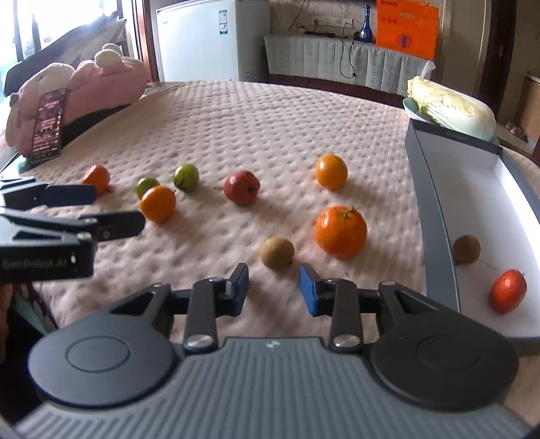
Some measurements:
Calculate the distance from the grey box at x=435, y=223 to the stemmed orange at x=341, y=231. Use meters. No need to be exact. 0.08 m
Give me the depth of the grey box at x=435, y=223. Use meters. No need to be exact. 0.17 m
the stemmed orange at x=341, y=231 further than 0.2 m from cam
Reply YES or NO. NO
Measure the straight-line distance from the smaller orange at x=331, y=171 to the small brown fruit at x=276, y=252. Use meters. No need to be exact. 0.10 m
